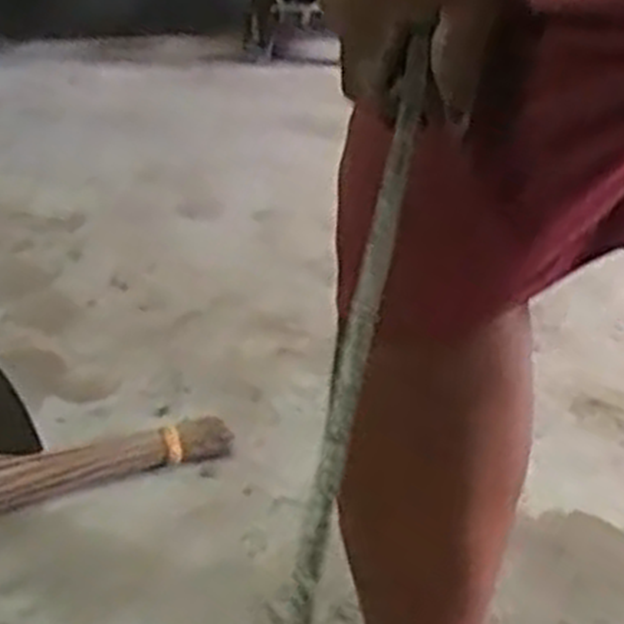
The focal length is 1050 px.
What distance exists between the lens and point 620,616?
96.5cm

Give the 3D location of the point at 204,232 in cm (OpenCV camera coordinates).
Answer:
(-19.2, -14.4, 187.5)

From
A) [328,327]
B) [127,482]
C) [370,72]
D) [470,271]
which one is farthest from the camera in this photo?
[328,327]

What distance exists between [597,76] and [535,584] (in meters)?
0.597

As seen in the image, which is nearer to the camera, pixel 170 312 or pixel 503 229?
pixel 503 229

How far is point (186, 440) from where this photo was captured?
1.161 metres

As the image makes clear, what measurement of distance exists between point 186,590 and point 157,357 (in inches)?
18.12

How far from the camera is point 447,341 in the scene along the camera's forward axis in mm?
572

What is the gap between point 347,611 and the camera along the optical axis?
0.972 metres

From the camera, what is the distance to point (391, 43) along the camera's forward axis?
1.598 feet

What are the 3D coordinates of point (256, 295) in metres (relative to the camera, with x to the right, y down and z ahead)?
(-0.084, -0.026, 1.598)

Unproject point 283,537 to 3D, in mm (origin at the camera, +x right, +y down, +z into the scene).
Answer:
(-28, 219, 1063)

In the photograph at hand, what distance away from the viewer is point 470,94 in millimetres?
493

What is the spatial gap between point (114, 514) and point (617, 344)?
687 millimetres

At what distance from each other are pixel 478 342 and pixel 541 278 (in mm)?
53

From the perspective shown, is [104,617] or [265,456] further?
[265,456]

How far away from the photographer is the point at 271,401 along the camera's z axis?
50.89 inches

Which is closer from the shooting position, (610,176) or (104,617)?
(610,176)

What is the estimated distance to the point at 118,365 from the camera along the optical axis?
1.395m

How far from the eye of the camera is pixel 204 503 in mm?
1133

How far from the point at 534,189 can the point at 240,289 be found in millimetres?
1098

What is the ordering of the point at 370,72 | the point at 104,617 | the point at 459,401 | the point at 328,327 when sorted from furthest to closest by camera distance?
the point at 328,327 > the point at 104,617 > the point at 459,401 > the point at 370,72

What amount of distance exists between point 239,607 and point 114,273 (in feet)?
2.708
